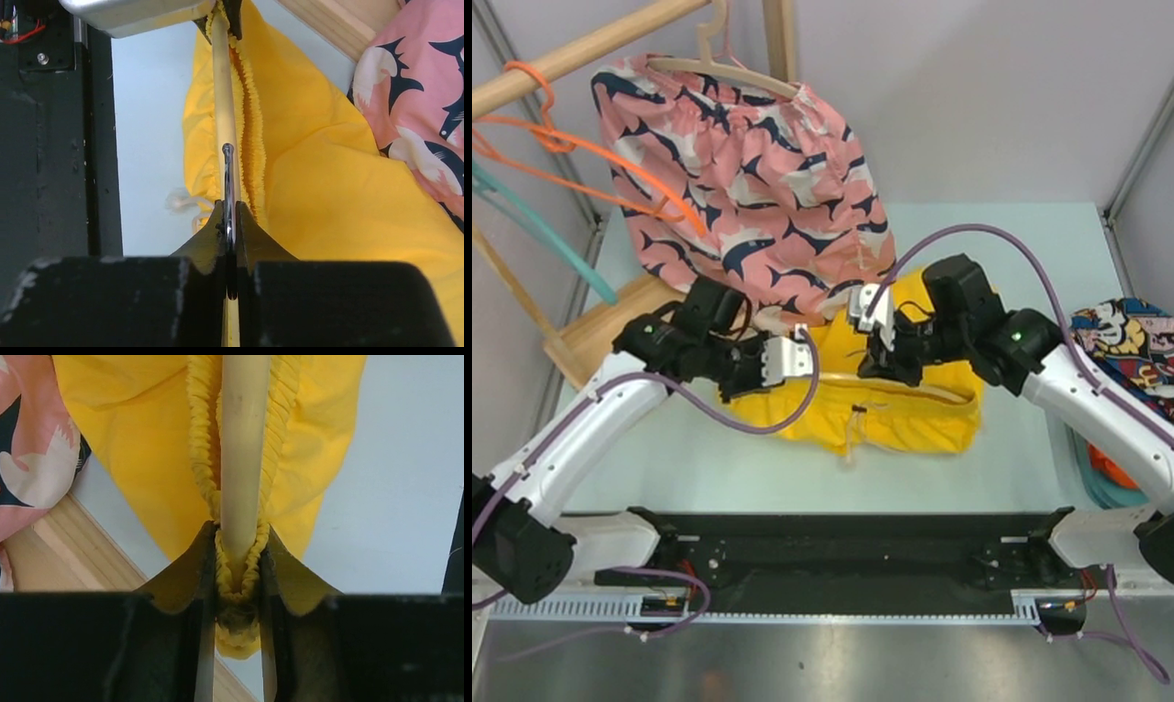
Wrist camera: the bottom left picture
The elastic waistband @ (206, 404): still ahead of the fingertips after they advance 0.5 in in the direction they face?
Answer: yes
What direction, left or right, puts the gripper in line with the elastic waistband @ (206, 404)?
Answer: left
